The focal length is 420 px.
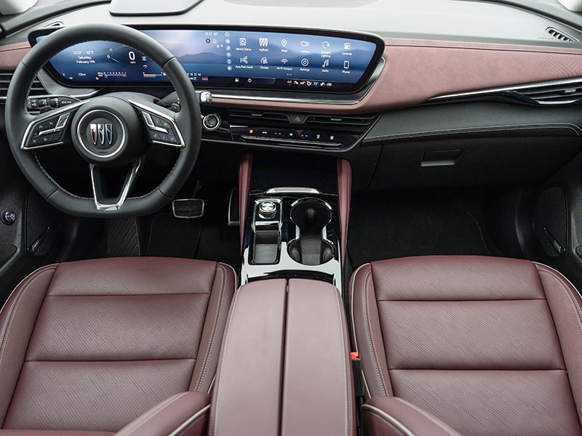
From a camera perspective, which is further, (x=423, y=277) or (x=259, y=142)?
(x=259, y=142)

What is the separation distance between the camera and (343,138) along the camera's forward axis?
1.33m

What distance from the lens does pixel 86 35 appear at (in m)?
0.92

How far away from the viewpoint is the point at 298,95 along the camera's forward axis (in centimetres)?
124

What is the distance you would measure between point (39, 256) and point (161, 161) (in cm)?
70

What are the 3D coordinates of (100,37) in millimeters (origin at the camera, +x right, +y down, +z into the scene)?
(-414, -394, 921)

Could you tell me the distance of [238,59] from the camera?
120 cm

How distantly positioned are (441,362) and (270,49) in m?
0.92

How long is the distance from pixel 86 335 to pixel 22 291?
0.23 metres

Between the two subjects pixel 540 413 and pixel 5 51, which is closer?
pixel 540 413

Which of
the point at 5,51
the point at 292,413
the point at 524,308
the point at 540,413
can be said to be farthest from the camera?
the point at 5,51

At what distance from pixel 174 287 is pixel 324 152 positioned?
2.05 ft

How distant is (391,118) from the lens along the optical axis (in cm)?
129

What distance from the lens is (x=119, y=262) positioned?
1.17 metres

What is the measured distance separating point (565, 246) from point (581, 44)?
672 mm

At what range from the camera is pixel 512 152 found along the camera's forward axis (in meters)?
1.40

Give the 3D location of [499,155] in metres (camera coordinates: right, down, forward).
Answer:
(0.70, -0.21, 1.42)

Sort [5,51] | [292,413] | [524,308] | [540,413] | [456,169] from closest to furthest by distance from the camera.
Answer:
[292,413], [540,413], [524,308], [5,51], [456,169]

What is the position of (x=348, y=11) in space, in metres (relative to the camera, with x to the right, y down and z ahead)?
(0.18, -0.64, 1.30)

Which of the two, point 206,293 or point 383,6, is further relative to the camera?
point 383,6

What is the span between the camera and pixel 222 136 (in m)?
1.35

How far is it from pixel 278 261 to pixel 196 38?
66cm

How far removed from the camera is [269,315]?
0.80 m
